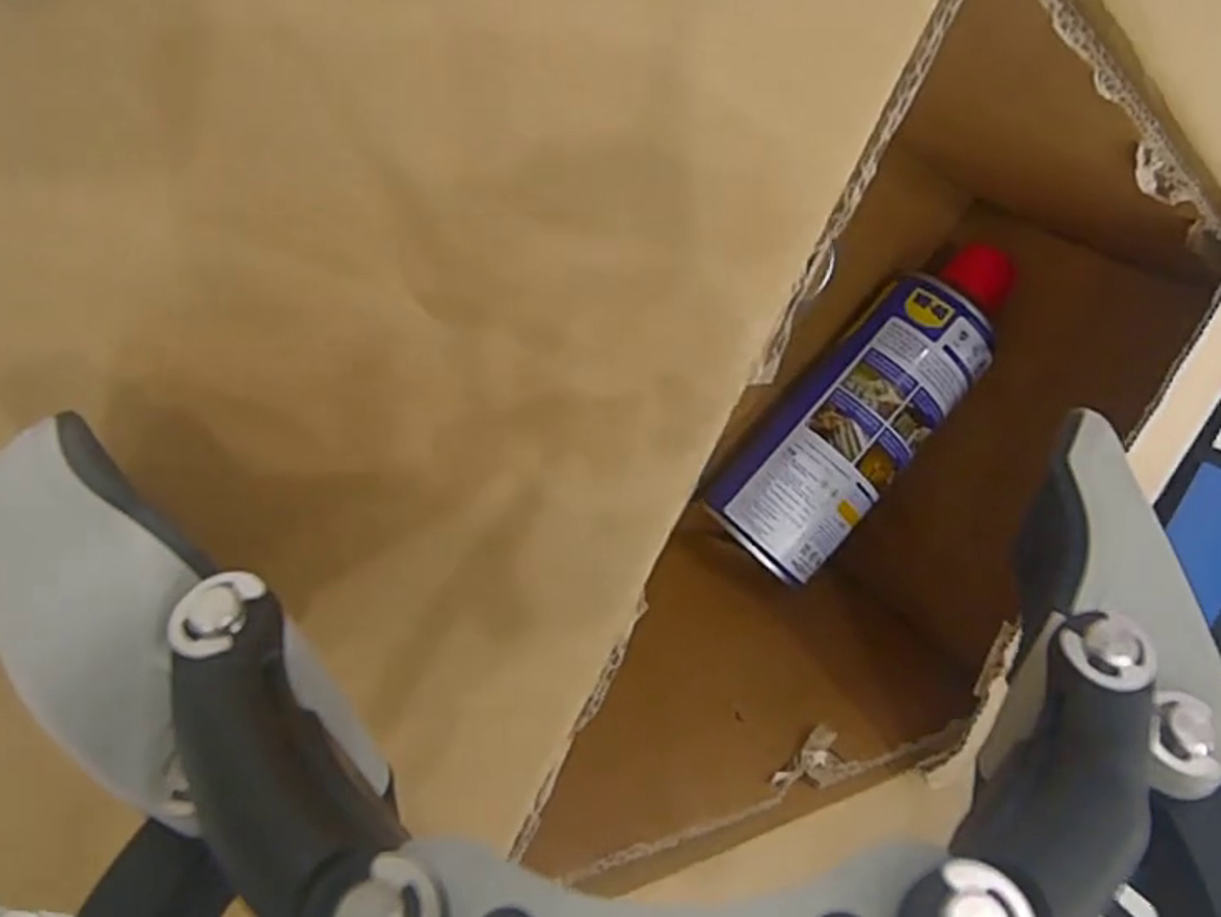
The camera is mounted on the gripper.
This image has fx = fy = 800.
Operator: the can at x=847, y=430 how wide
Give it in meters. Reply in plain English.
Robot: The true width of the can at x=847, y=430 is 0.065 meters.
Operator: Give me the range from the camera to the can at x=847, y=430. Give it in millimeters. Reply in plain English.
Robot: Relative to the camera, the can at x=847, y=430 sits at a depth of 391 millimeters.
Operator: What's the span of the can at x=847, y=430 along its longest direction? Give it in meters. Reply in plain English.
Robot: Taking its longest dimension, the can at x=847, y=430 measures about 0.205 meters.
